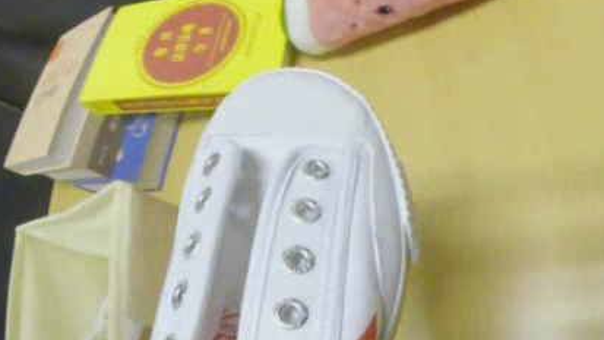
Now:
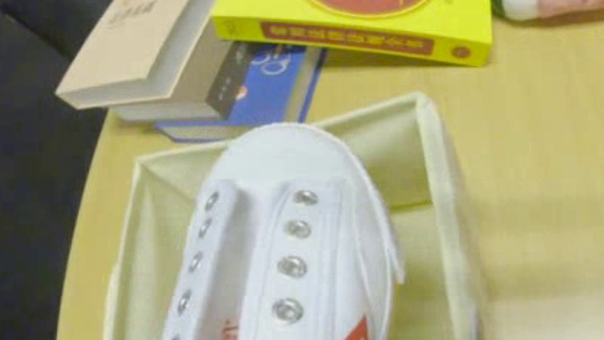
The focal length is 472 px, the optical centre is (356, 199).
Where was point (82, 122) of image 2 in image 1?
hidden
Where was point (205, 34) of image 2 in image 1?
[88, 111]
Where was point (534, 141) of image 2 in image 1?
hidden
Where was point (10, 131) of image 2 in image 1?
out of view
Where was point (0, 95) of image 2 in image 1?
out of view
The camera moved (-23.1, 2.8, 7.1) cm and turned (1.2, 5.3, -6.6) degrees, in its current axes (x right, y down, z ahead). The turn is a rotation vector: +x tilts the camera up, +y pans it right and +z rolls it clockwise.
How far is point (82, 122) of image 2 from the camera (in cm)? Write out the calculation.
In image 1: hidden, so can't triangulate
Depth ~ 83.7 cm
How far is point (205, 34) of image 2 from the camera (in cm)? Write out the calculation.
In image 1: (88, 111)
Lens distortion: too large to triangulate
Depth ~ 44.1 cm
